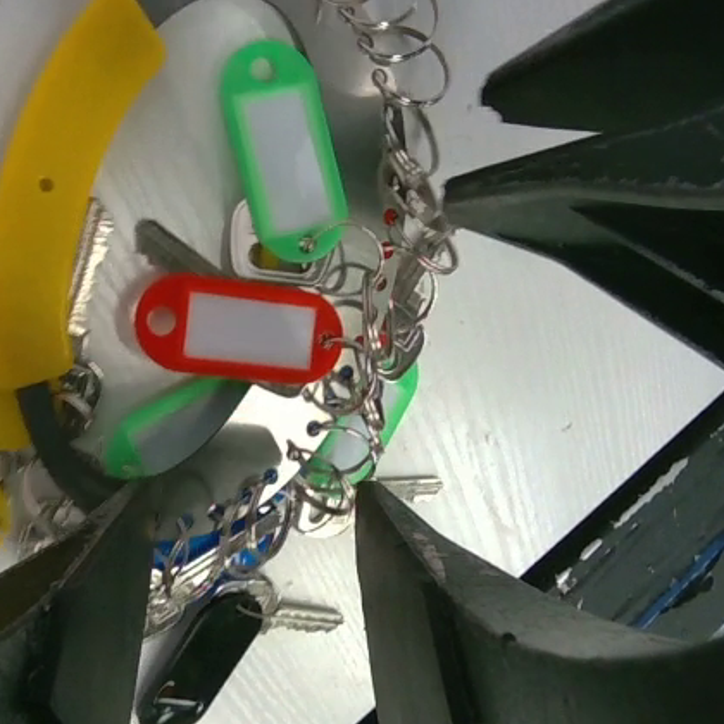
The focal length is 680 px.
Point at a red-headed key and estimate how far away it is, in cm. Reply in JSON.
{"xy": [245, 331], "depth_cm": 15.3}
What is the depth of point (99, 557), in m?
0.10
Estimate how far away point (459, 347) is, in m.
0.20
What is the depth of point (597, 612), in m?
0.28
